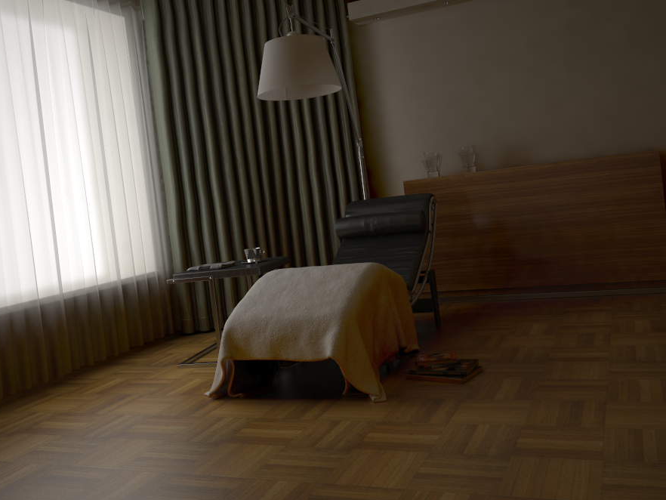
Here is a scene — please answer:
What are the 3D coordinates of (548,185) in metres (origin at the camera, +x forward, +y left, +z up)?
(4.37, -1.42, 0.43)

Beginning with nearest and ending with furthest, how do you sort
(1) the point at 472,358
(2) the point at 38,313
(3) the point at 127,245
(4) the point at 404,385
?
(4) the point at 404,385 < (1) the point at 472,358 < (2) the point at 38,313 < (3) the point at 127,245

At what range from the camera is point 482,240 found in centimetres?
459

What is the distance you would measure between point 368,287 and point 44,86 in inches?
87.5

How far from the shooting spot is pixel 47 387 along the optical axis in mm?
3674

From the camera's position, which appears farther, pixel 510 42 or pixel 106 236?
pixel 510 42

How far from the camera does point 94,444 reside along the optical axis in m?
2.66

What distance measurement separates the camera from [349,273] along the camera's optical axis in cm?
309

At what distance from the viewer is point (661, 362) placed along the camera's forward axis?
2.81 m

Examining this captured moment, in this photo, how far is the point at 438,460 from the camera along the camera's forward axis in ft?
6.92

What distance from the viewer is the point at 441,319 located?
420cm

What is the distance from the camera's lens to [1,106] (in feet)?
11.5

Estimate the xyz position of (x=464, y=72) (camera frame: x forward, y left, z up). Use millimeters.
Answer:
(4928, -985, 1330)

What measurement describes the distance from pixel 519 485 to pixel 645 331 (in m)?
1.81

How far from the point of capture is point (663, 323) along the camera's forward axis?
3.44 m

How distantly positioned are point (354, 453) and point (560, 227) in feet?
8.83

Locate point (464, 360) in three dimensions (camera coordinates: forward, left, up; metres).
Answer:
(3.05, -0.60, -0.50)

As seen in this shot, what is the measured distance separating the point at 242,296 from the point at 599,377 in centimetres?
269

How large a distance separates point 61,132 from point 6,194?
55cm

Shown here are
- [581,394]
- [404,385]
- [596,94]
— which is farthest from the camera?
[596,94]

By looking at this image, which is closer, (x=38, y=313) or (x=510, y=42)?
(x=38, y=313)

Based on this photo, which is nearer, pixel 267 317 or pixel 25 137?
pixel 267 317

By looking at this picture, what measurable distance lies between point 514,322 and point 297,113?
7.23ft
